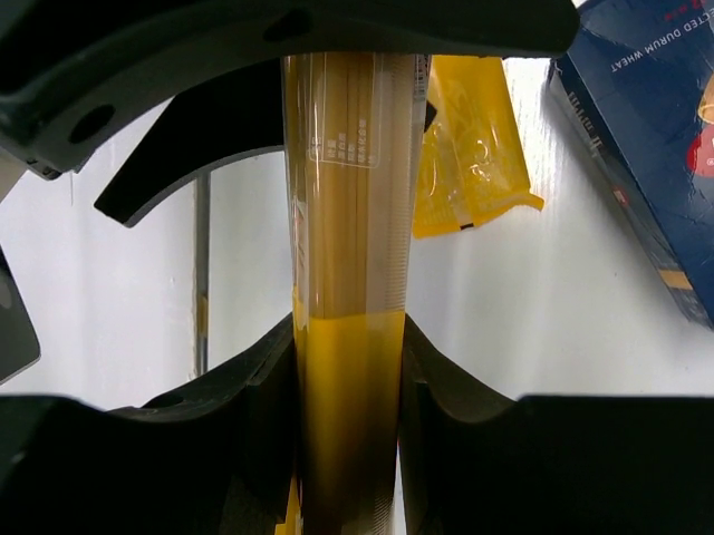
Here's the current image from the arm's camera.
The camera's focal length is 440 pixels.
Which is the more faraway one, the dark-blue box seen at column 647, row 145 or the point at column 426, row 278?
The point at column 426, row 278.
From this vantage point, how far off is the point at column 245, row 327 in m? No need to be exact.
0.40m.
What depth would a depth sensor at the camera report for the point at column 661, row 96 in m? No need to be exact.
0.22m.
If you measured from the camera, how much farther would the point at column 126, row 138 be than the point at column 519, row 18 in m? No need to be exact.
0.31m.
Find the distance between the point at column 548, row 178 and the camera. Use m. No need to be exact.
0.31m.
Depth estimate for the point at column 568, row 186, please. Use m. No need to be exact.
0.30m.
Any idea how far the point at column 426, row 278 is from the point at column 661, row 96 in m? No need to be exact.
0.19m.
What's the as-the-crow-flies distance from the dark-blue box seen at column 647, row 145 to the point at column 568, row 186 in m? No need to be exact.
0.08m.
